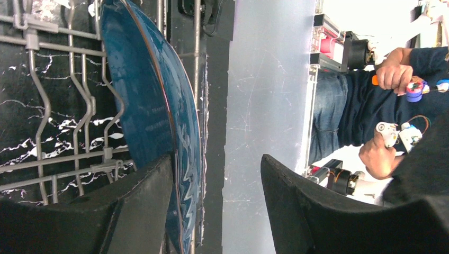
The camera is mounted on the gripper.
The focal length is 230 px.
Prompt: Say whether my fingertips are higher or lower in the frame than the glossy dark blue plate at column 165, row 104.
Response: In the frame, the fingertips appear lower than the glossy dark blue plate at column 165, row 104.

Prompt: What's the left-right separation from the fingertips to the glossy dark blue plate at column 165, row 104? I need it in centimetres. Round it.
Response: Estimate: 3 cm to the left.

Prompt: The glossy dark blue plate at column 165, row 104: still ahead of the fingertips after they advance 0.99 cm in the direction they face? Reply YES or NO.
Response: YES

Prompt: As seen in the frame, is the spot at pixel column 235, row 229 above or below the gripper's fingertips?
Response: The spot at pixel column 235, row 229 appears below the gripper's fingertips in the frame.

